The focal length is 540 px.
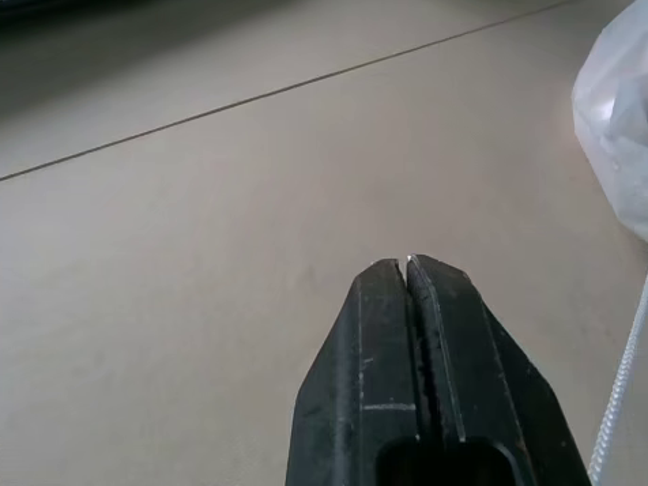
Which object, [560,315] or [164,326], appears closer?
[164,326]

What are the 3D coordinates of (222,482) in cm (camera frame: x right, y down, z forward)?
(-2.6, 6.3, 14.1)

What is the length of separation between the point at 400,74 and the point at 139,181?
0.17 metres

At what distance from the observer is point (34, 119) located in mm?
205

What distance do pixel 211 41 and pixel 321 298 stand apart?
0.514 feet

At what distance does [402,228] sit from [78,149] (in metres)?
0.13

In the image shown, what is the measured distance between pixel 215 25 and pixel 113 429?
0.21 metres

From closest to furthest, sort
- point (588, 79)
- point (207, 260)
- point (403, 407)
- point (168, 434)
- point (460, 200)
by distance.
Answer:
point (403, 407)
point (168, 434)
point (207, 260)
point (460, 200)
point (588, 79)

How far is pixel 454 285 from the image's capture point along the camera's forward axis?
7.9cm

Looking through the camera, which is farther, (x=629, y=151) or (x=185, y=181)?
(x=629, y=151)

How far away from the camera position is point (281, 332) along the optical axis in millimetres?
173

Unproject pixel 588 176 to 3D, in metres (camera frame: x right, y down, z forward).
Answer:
(0.145, -0.036, 0.283)

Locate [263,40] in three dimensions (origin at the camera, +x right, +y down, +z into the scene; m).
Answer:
(-0.031, -0.107, 0.284)

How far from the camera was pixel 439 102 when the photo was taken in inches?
11.52

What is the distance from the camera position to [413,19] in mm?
351

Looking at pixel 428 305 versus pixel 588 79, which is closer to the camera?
pixel 428 305

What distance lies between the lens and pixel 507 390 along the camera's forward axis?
0.205 feet

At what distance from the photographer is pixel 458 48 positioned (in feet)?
1.12

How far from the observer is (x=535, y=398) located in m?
0.06

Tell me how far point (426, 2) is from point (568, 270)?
239 millimetres

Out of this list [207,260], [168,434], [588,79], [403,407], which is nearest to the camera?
[403,407]

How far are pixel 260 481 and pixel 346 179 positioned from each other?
13.0cm

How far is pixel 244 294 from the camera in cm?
17.9
